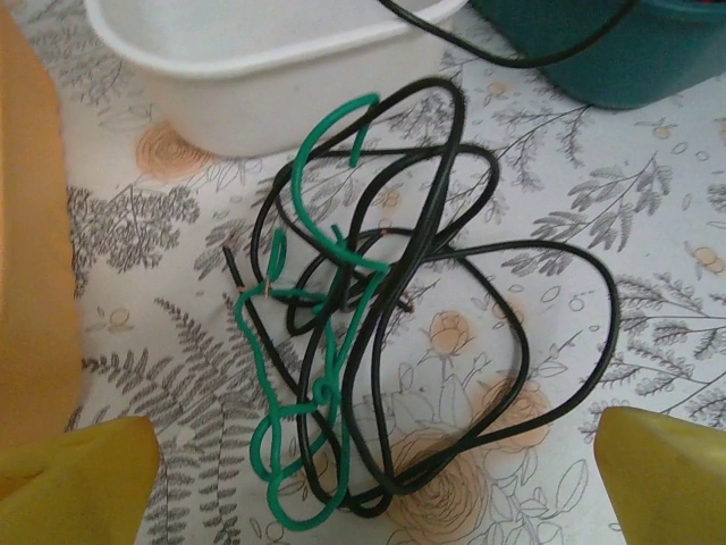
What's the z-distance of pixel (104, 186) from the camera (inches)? 8.2 inches
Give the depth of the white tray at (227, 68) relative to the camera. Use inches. 6.0 inches
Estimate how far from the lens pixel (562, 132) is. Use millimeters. 229 millimeters
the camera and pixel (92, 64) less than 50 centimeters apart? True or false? true
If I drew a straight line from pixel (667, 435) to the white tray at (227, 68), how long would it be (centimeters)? 16.2 centimeters
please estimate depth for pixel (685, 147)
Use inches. 8.9 inches
